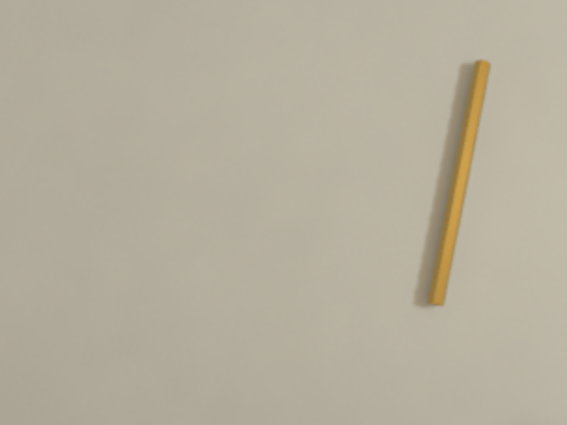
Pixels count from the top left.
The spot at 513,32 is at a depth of 0.158 metres.
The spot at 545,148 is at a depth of 0.156 metres.
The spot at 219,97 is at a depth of 0.158 metres.
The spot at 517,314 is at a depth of 0.154 metres.
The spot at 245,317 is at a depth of 0.155 metres.
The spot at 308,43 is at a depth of 0.158 metres.
